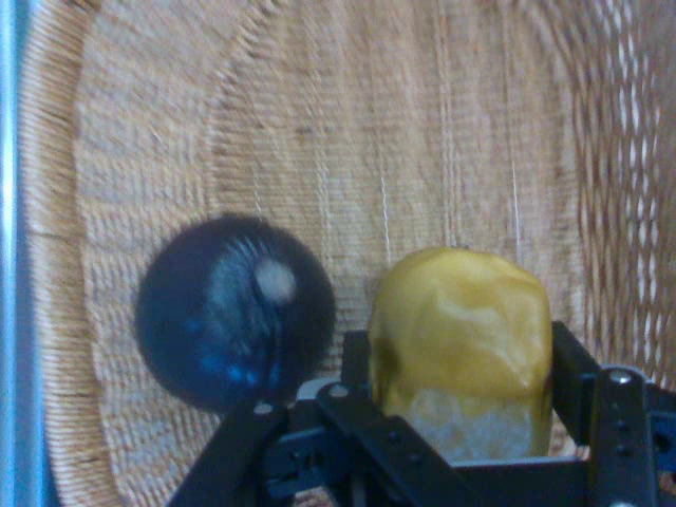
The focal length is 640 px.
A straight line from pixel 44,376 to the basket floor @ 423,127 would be 19.5 cm long.
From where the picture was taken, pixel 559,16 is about 26.3 cm away.
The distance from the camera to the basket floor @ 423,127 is 27.9 cm.
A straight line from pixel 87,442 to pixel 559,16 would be 26.9 cm long.
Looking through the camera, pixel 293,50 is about 29.3 cm away.
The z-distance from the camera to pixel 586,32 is 26.0 cm.
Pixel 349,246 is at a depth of 29.1 cm.
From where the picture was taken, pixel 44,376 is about 27.6 cm away.
